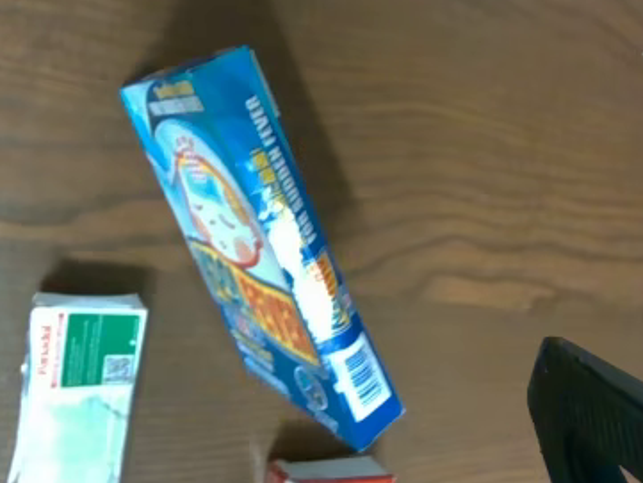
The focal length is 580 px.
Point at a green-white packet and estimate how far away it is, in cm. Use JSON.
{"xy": [84, 330], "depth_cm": 26.4}
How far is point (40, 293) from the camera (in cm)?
27.3
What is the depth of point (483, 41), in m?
0.376
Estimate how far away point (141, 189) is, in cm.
29.8
